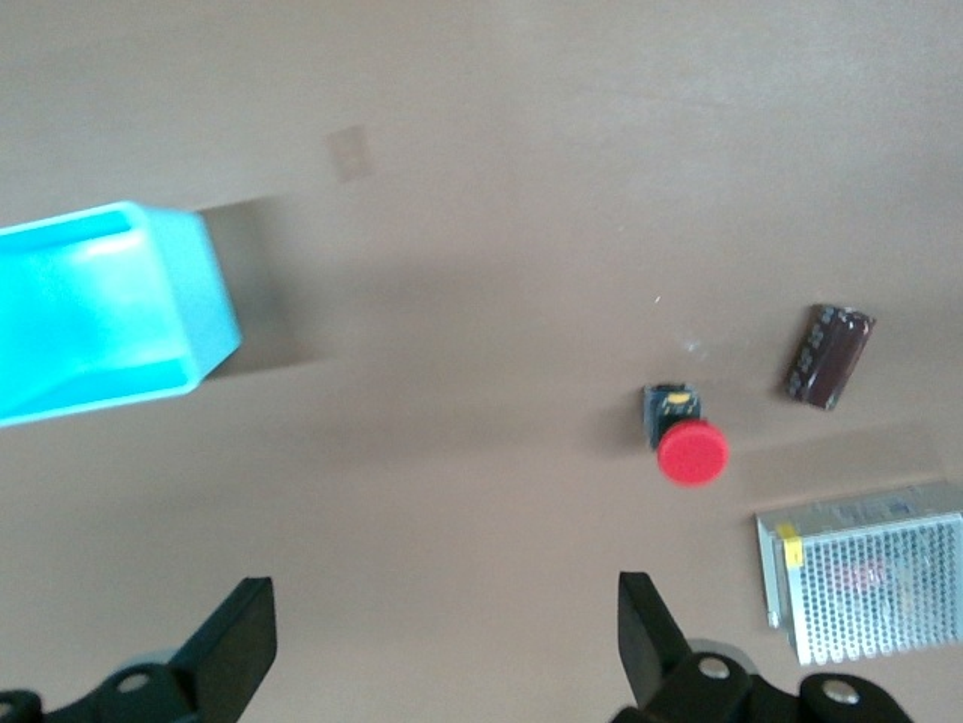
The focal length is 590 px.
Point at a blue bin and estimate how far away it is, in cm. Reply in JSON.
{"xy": [118, 315], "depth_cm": 40.2}
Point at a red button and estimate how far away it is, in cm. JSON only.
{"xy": [694, 448], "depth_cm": 32.1}
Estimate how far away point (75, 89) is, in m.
0.359
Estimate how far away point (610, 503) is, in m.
0.418
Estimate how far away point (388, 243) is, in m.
0.374
